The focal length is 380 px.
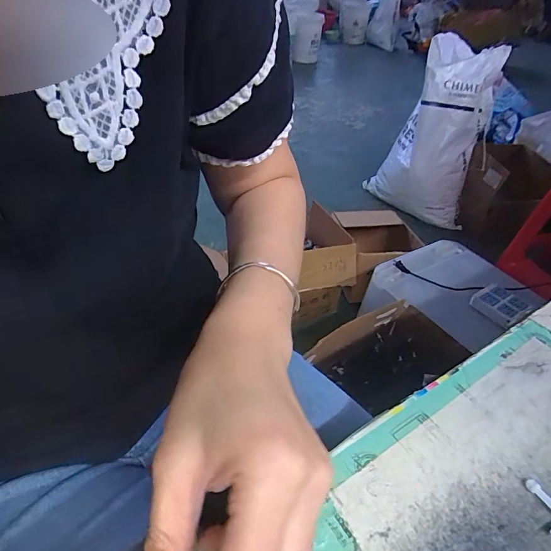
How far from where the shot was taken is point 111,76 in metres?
0.168

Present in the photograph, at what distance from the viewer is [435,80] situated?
1394 millimetres

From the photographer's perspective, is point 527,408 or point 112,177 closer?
point 112,177

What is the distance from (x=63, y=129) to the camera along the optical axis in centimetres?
16.1

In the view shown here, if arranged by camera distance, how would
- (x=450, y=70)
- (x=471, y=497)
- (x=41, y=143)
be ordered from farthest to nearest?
(x=450, y=70) > (x=471, y=497) > (x=41, y=143)

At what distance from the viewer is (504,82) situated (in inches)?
86.25

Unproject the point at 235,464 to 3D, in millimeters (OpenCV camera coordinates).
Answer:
(-14, 64, 130)

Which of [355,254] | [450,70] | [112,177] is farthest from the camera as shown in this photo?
[450,70]

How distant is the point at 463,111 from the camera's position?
1.433 meters

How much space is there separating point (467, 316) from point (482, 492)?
0.731 metres

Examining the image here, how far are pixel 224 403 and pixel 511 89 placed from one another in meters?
2.597

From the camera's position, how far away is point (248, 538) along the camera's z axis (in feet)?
0.394

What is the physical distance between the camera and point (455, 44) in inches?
61.11

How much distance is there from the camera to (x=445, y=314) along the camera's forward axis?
0.895 metres

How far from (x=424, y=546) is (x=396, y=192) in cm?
155.7

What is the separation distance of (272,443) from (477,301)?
0.894 meters

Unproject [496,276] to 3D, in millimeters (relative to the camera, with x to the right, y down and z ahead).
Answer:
(549, 2, 956)

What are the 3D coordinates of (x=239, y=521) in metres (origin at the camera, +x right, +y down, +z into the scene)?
(-0.012, 0.079, 0.123)

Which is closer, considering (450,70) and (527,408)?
(527,408)

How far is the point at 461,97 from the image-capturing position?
4.500 feet

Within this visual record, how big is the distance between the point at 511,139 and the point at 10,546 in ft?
7.961
